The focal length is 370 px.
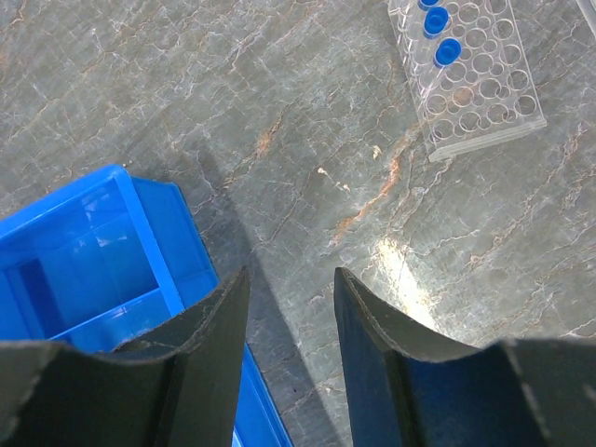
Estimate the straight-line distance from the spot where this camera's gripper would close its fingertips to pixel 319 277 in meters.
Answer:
0.17

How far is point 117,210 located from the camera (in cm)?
31.7

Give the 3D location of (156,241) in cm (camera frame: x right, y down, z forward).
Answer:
(-9.3, 1.2, 24.2)

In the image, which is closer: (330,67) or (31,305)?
(330,67)

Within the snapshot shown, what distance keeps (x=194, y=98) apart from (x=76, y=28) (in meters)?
0.14

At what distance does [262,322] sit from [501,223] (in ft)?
0.70

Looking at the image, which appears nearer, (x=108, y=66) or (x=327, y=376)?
(x=327, y=376)

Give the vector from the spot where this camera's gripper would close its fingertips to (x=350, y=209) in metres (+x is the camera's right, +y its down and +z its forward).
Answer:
(0.048, -0.033, 0.157)

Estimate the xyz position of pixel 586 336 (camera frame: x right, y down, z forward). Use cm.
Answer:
(22.5, 8.7, 27.9)

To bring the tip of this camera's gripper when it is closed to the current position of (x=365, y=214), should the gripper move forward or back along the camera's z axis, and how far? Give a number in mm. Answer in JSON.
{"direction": "forward", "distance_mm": 155}

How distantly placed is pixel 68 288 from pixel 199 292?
157mm

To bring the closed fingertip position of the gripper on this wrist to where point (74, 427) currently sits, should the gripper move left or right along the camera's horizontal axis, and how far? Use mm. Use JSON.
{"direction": "left", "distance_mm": 21}

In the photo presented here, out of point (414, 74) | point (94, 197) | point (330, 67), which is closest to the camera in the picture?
point (94, 197)

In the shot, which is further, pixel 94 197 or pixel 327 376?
pixel 327 376

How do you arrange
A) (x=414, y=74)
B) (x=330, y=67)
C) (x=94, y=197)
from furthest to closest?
1. (x=330, y=67)
2. (x=414, y=74)
3. (x=94, y=197)

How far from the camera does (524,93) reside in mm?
280

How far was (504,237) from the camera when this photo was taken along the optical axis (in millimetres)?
288

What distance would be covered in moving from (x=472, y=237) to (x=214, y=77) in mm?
260

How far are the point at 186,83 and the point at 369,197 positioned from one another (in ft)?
0.63

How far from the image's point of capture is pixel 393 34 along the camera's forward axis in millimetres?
300

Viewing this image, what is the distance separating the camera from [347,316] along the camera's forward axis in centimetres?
10.9

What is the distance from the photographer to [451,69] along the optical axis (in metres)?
0.28

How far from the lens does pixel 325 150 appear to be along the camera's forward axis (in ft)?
1.01

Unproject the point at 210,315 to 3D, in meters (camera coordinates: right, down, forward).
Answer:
(-0.022, 0.023, 0.094)

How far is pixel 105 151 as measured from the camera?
0.34 m

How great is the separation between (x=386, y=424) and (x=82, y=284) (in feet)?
1.15

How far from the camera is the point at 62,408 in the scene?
0.04 meters
